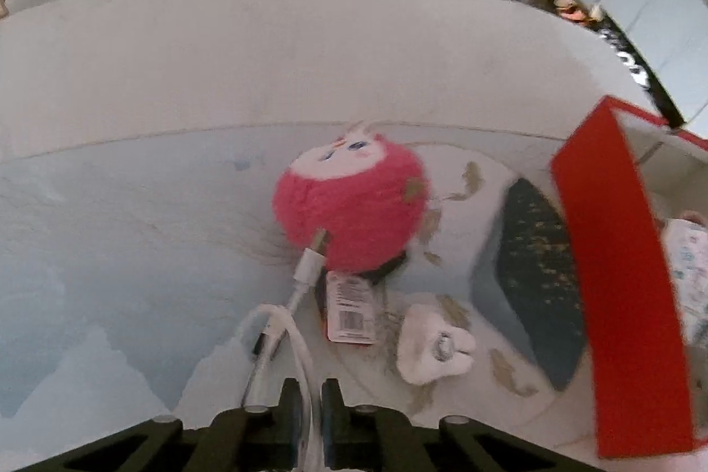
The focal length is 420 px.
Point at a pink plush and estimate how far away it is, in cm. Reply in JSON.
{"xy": [350, 211], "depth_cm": 23.2}
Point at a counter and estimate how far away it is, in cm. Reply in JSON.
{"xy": [90, 264], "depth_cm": 28.3}
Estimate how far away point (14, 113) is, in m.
0.328
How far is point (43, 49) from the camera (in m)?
0.362
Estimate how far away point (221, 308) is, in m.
0.280
